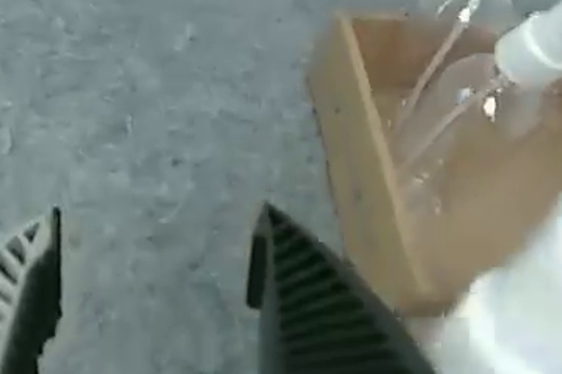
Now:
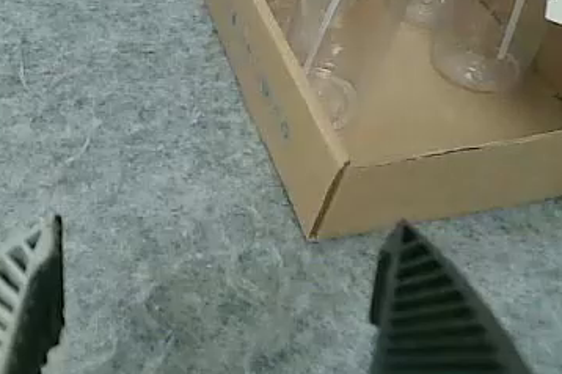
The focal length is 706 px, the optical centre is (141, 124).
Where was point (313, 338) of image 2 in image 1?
out of view
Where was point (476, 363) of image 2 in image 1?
on the gripper
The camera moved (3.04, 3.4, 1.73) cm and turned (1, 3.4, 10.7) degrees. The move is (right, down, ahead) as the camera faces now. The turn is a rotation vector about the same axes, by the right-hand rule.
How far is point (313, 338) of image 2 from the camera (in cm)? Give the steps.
Same point in image 1: out of view, so can't triangulate
Estimated depth ≈ 28.0 cm
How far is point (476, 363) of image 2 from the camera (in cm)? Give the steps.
Same point in image 1: it moves with the camera, so can't triangulate
Estimated depth ≈ 9.9 cm
